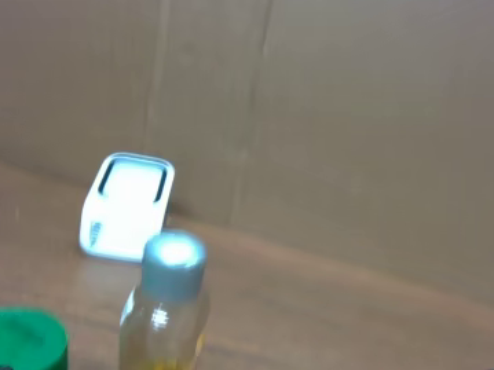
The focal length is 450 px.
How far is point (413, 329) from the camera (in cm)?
50.1
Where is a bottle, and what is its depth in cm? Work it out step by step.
Location: (167, 306)
Edge pixels: (120, 350), (195, 362)
Size in the image = √((195 − 120)² + (362 − 350)²) = 76 px
True size ≈ 3.9 cm
Distance from the camera = focal length × true size / size in the image = 450 × 3.9 / 76 = 23.1 cm
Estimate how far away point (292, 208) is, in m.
0.633
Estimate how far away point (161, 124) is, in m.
0.638
